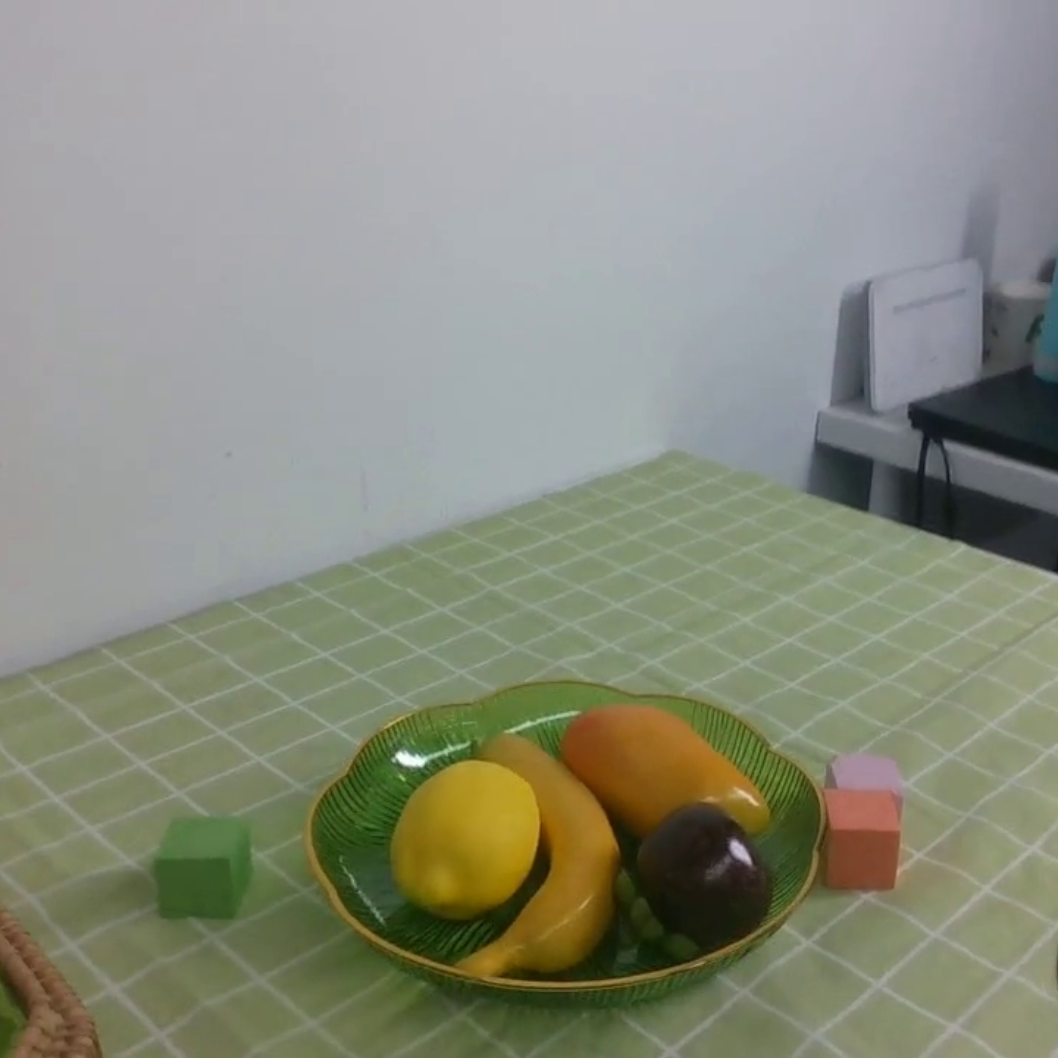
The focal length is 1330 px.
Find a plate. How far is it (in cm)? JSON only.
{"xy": [625, 974], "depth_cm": 58.4}
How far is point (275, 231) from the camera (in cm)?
86.9
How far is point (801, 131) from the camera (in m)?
1.224
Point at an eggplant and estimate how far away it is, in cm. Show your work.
Position in the image: (697, 891)
Edges: (632, 925), (752, 845)
Apparent span = √((752 − 632)² + (925 − 845)²) = 144 px
Real span ≈ 6.6 cm
Depth = focal length × real span / apparent span = 1330 × 6.6 / 144 = 61.0 cm
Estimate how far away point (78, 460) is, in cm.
82.4
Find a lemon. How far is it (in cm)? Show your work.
Position in the image: (462, 850)
Edges: (430, 911), (503, 766)
Apparent span = √((503 − 430)² + (911 − 766)²) = 162 px
Real span ≈ 7.3 cm
Depth = focal length × real span / apparent span = 1330 × 7.3 / 162 = 59.9 cm
